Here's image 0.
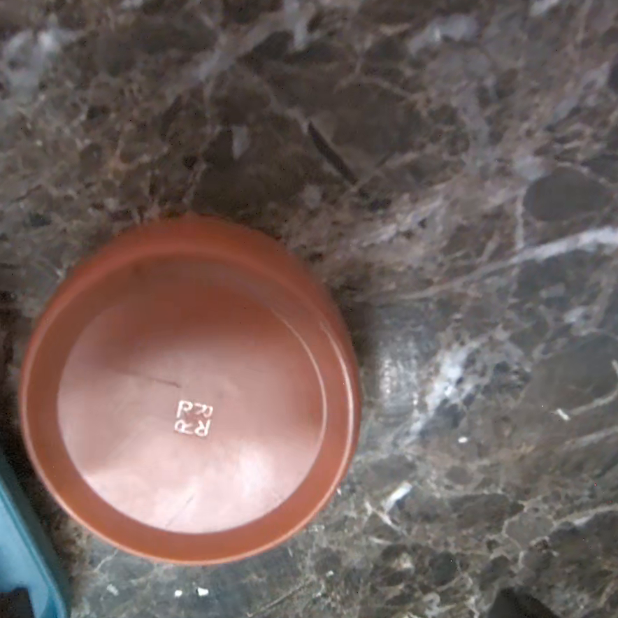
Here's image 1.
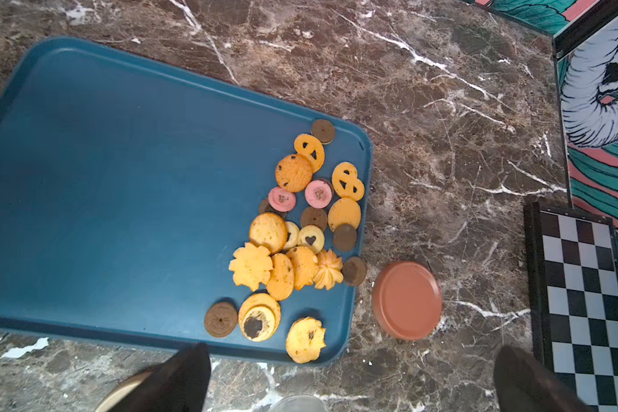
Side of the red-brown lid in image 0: left.
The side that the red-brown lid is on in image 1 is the right.
